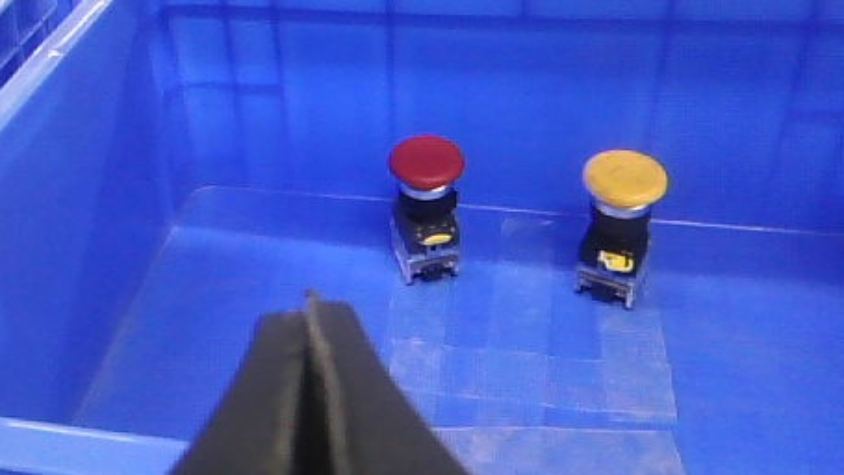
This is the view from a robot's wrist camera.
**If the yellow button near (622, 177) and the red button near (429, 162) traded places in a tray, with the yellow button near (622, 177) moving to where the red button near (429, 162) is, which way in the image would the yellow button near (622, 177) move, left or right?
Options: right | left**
left

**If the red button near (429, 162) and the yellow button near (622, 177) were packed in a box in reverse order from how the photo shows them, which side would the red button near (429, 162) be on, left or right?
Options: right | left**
right

